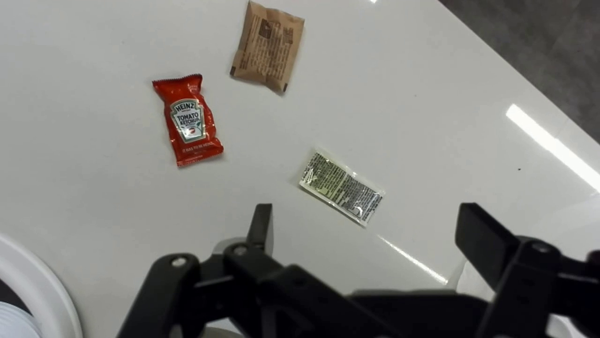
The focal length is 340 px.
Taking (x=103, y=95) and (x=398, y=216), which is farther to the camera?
(x=398, y=216)

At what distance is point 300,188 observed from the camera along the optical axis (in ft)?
1.012

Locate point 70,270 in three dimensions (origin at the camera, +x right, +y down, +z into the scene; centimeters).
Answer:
(-18.9, 8.1, 28.0)

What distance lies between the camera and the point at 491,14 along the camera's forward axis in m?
1.184

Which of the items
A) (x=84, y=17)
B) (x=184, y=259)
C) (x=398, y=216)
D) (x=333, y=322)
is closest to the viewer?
(x=333, y=322)

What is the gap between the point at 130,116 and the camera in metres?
0.275

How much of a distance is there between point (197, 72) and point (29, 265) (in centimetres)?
19.7

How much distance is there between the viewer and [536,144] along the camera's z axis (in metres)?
0.344

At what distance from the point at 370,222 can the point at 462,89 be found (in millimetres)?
151

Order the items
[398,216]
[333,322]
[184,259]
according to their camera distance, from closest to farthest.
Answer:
[333,322] < [184,259] < [398,216]

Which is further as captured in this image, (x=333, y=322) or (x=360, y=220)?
(x=360, y=220)

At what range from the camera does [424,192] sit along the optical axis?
12.99 inches

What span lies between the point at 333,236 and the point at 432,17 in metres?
0.217

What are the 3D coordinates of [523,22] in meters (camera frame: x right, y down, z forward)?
(0.772, -0.520, 1.204)

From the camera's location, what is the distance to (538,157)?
34.6 cm

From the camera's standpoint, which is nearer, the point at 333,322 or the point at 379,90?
the point at 333,322

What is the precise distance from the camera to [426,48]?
12.23 inches

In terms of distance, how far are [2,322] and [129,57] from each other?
0.701ft

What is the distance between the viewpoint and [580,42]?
4.091 ft

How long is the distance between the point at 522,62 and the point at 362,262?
1.243 metres

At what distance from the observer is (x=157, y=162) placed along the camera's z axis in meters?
0.283

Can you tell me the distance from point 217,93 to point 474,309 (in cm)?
24.9

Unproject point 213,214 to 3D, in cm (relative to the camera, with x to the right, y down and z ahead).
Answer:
(-7.8, 3.7, 29.6)
